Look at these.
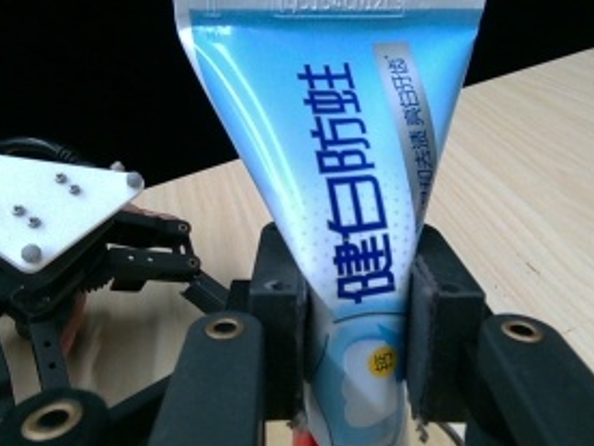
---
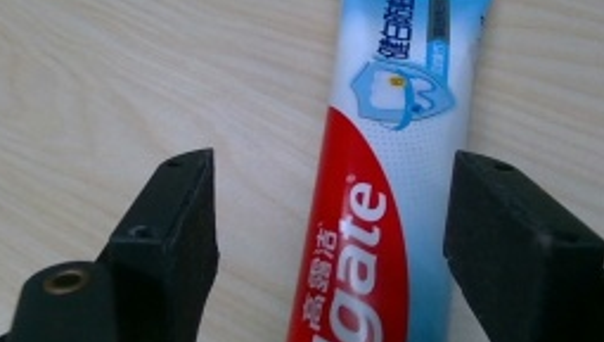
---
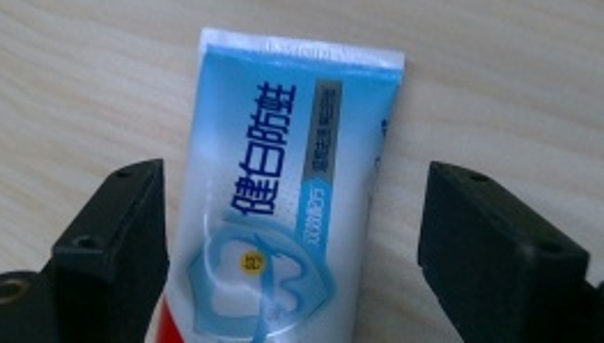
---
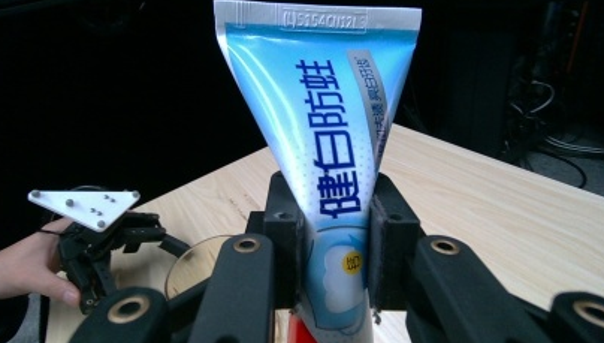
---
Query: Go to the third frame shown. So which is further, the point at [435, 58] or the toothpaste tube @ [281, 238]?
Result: Probably the point at [435, 58].
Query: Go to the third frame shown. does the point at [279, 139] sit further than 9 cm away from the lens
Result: yes
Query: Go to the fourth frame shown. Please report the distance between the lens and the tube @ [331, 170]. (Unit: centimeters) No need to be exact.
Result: Estimated at 8 cm.
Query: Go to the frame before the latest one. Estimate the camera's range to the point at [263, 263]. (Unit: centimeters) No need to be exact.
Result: 11 cm, roughly.
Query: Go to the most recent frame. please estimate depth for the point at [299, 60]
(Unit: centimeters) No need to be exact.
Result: 9 cm, roughly.
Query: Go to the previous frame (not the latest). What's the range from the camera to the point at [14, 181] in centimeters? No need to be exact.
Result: 14 cm from the camera.
